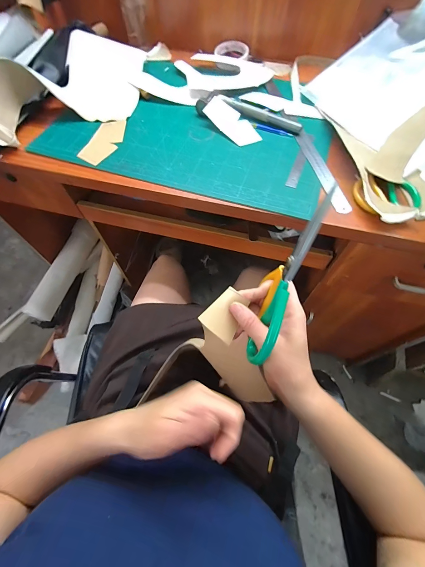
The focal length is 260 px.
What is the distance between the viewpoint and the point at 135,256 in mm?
937

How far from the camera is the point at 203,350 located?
14.65 inches

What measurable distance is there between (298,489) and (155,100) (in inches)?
48.49

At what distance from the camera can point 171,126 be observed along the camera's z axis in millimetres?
563

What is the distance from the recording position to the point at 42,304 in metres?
0.863

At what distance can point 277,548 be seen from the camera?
243mm

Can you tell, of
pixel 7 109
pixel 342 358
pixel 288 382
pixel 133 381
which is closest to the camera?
pixel 288 382

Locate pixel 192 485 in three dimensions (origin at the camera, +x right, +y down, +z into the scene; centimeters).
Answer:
(-2.1, 21.9, 27.7)

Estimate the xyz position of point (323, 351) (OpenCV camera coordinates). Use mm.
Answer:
(468, 287, 1077)

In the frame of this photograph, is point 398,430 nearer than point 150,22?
No

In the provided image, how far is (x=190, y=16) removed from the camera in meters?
0.715

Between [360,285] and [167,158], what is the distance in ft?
1.642

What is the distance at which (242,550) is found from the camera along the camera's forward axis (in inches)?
8.82

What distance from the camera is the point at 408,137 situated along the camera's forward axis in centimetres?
48.6

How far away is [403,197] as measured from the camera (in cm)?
45.1

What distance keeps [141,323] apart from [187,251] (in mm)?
716

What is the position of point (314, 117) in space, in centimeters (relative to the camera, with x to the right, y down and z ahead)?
(22.9, -37.2, 57.6)

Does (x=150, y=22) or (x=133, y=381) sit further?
(x=150, y=22)

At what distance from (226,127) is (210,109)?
0.055 m

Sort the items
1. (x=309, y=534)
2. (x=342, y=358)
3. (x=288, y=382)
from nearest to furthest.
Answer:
(x=288, y=382)
(x=309, y=534)
(x=342, y=358)

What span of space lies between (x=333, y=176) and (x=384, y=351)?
0.606 metres

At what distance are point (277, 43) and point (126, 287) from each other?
88.0 centimetres
